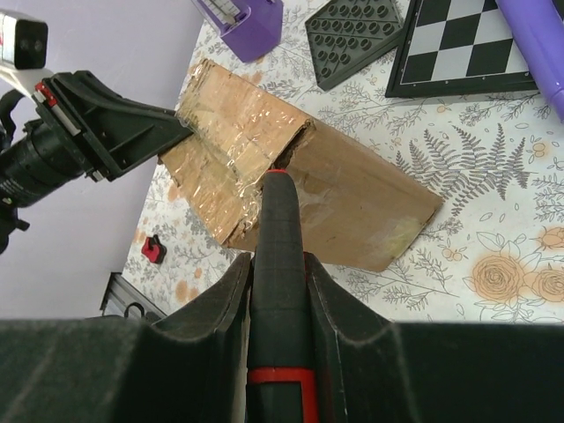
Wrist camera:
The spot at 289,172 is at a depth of 21.0 centimeters.
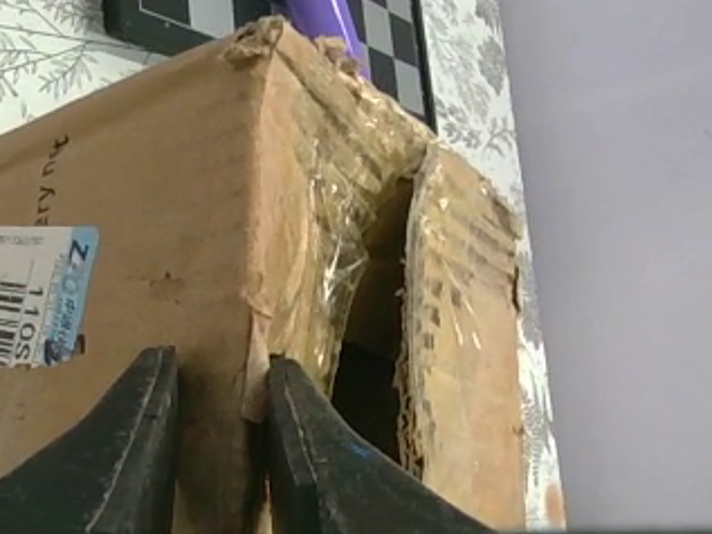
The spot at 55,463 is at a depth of 9.1 centimeters.
